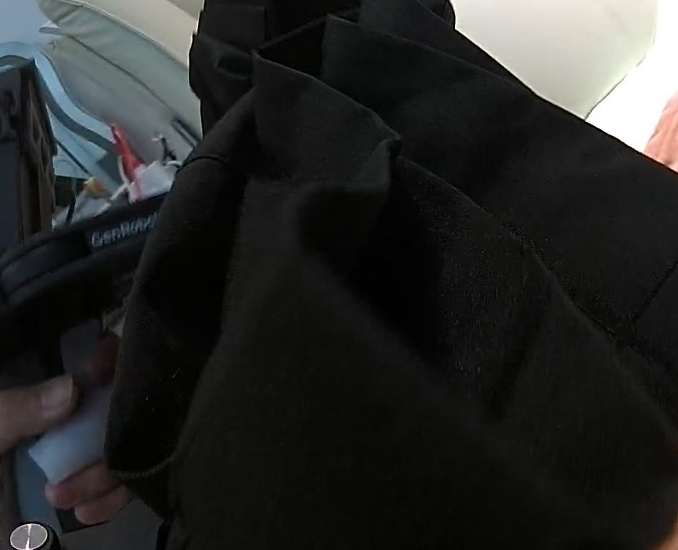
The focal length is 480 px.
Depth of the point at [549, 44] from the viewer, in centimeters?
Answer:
~63.3 cm
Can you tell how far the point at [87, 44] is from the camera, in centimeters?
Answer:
~53.3 cm
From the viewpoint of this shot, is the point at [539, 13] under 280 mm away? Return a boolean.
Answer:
False
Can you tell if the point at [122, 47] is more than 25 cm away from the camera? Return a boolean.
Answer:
True
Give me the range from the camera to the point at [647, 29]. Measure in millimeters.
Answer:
~623 mm
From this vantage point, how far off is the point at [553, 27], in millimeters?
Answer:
~626 mm
